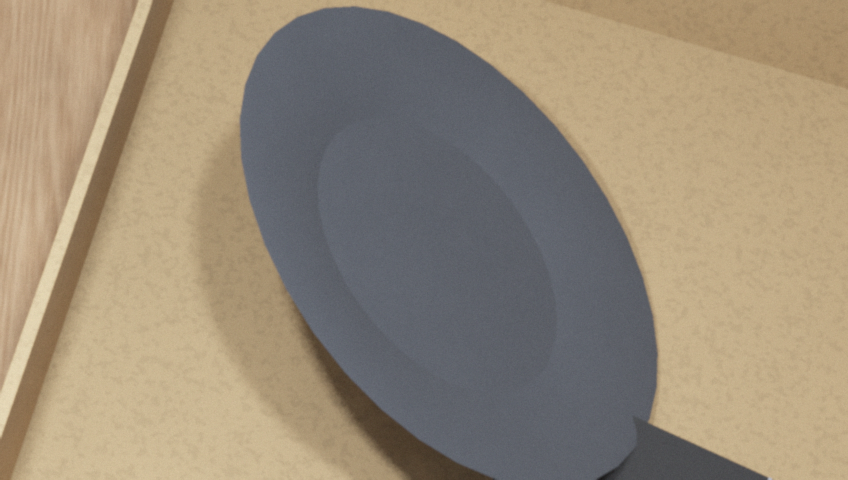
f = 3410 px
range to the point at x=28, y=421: 1.38 m
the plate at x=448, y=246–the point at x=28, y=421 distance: 0.20 m
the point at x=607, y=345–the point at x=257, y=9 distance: 0.24 m
